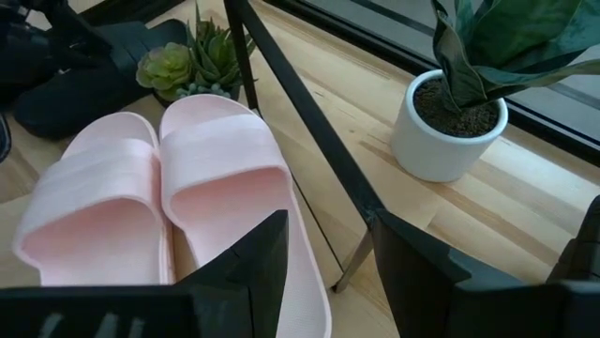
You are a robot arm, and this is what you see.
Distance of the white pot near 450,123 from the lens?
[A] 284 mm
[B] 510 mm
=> A
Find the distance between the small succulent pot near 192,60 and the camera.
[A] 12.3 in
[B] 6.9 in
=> A
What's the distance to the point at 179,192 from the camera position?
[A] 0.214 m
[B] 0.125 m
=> A
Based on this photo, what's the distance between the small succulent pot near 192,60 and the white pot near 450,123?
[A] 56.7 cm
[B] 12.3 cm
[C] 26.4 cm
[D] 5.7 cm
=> C
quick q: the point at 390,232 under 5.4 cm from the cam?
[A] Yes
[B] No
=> B
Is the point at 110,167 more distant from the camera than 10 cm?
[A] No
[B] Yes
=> B
